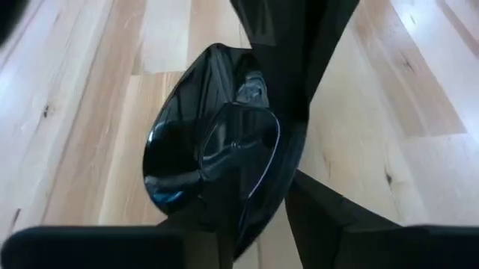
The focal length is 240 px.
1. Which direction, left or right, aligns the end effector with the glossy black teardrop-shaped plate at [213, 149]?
Left for the glossy black teardrop-shaped plate at [213, 149].
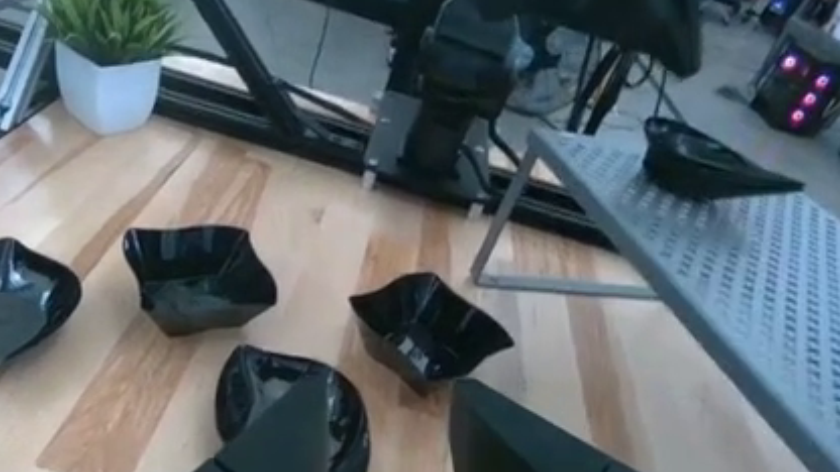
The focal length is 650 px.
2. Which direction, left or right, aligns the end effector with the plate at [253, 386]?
Left for the plate at [253, 386].
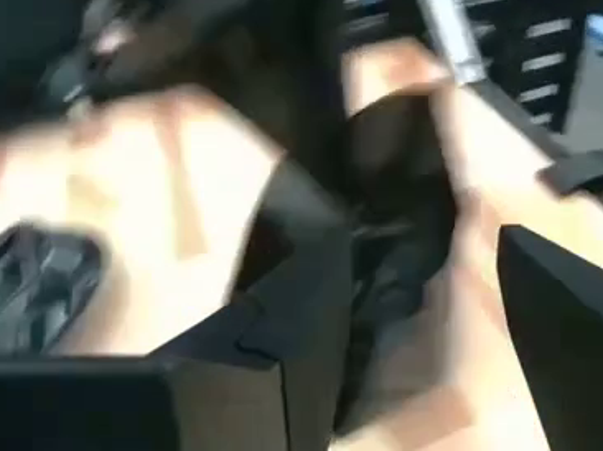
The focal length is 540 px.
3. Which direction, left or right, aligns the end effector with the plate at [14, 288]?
Left for the plate at [14, 288].
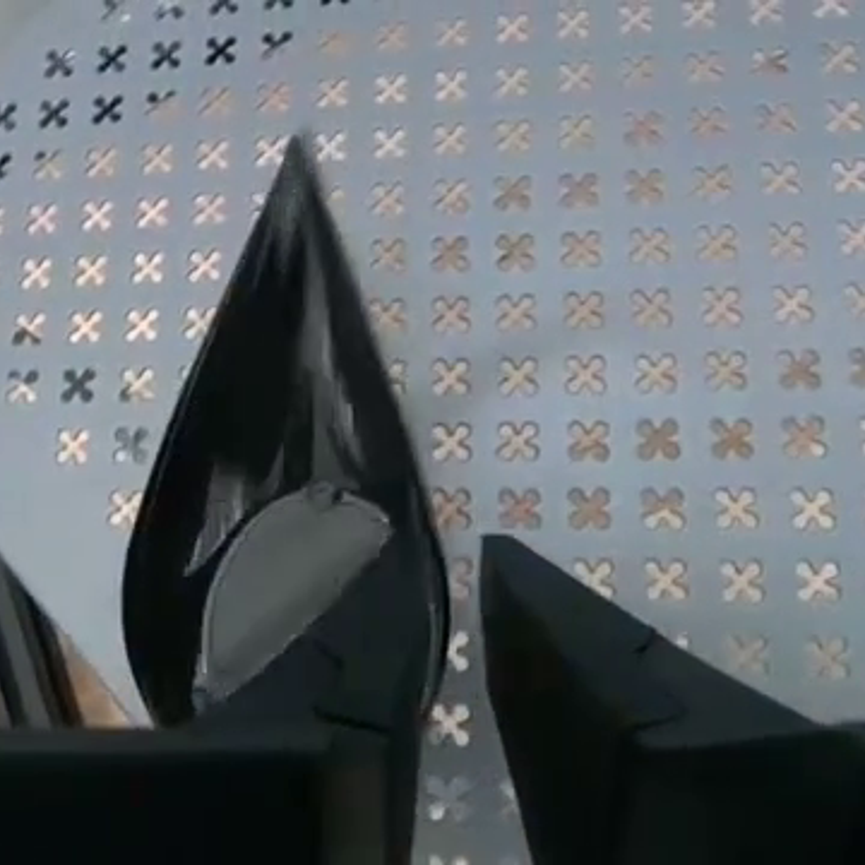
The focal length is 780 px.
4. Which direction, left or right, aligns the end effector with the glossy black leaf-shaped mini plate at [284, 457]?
Left for the glossy black leaf-shaped mini plate at [284, 457].
